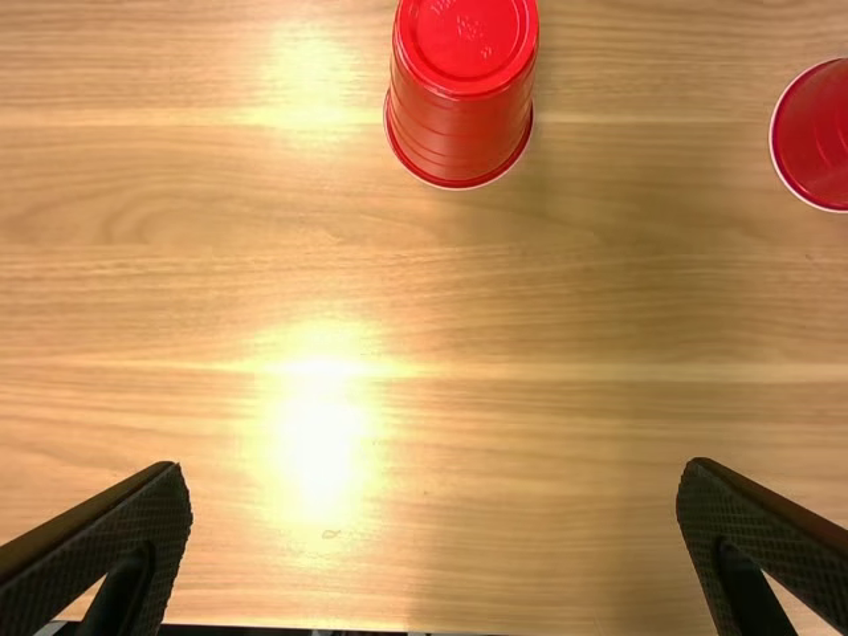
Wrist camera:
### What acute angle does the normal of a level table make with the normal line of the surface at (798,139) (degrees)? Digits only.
86

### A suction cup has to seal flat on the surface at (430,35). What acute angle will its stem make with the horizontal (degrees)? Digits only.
88

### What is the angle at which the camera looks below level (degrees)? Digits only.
87

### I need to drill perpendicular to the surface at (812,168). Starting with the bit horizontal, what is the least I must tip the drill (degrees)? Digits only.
6

